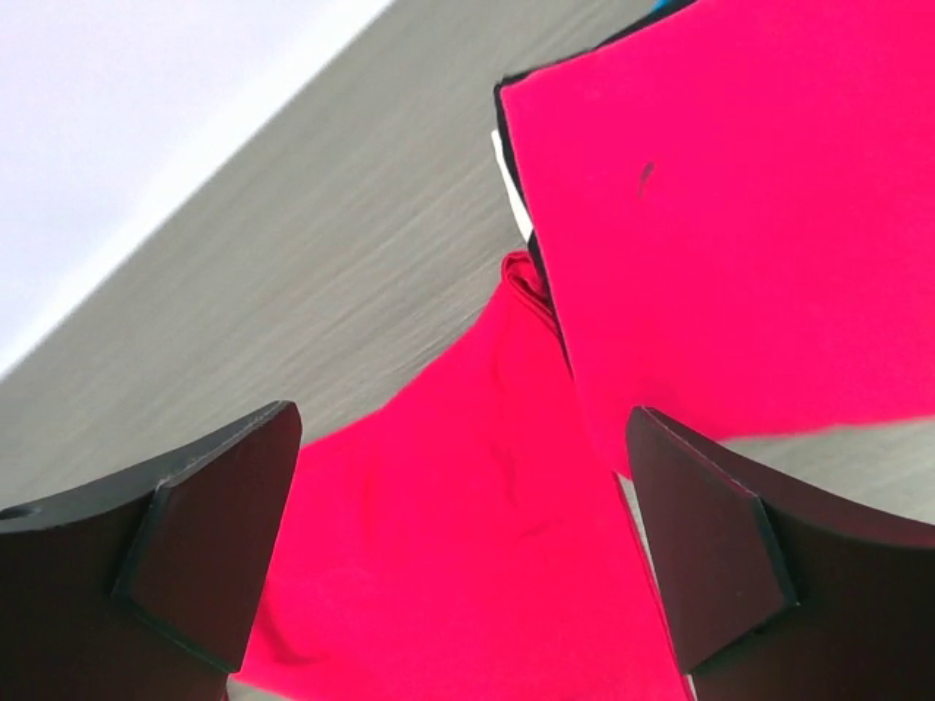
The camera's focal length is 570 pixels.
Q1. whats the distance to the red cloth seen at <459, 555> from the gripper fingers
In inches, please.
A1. The red cloth seen at <459, 555> is 10.5 in away.

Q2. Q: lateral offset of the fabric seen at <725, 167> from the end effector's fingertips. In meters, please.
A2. For the fabric seen at <725, 167>: 0.113 m right.

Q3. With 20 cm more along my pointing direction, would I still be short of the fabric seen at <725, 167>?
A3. No.

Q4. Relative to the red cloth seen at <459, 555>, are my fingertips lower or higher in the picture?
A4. The fingertips are higher in the picture.

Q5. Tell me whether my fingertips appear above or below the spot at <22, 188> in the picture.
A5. The fingertips appear below the spot at <22, 188> in the picture.

